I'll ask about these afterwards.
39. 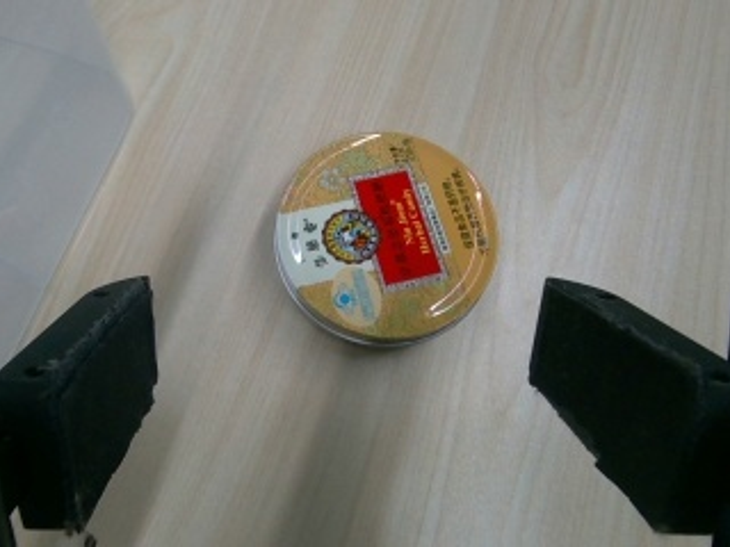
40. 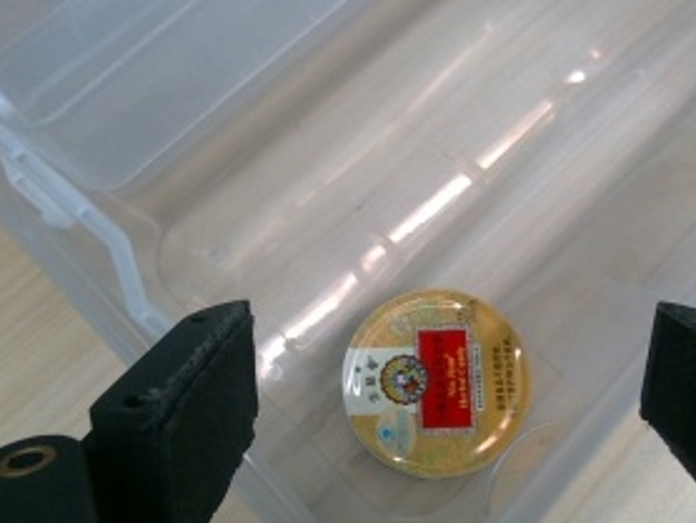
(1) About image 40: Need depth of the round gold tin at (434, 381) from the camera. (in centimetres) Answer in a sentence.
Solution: It's 20.0 centimetres away.
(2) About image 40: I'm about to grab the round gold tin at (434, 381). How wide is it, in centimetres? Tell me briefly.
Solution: Just about 6.7 centimetres.
